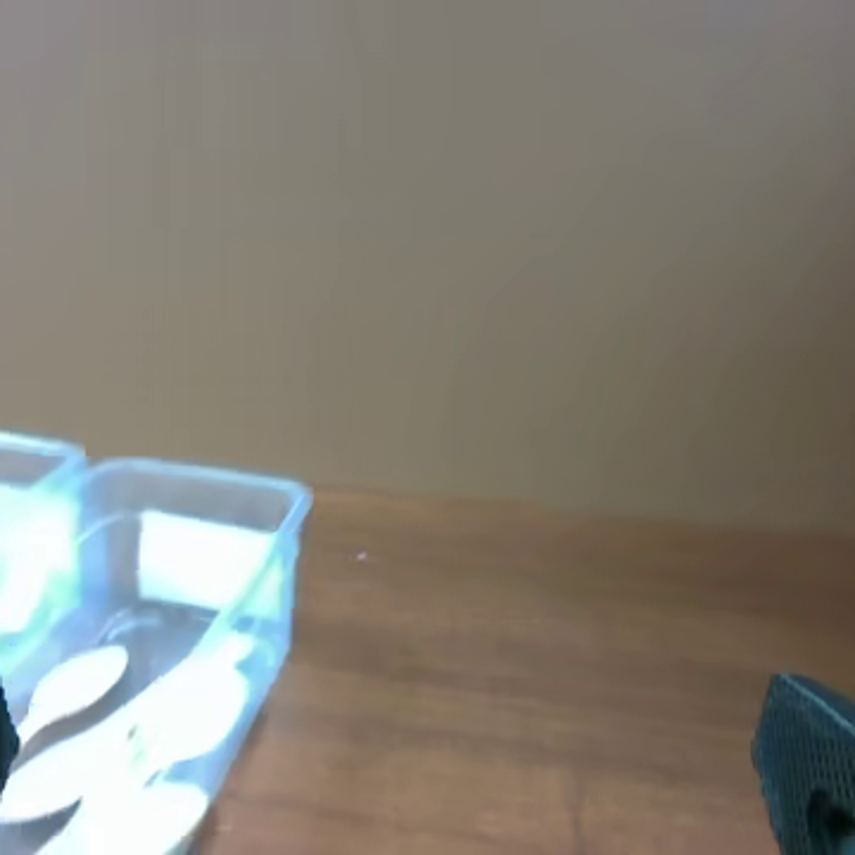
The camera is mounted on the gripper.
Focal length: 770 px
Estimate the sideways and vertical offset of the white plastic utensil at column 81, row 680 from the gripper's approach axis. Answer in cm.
To line the gripper up with the white plastic utensil at column 81, row 680 in its own frame, it should move 16.1 centimetres left and 22.1 centimetres down.

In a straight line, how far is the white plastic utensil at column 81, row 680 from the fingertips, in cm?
From the end effector fingertips to the white plastic utensil at column 81, row 680 it is 36.4 centimetres.

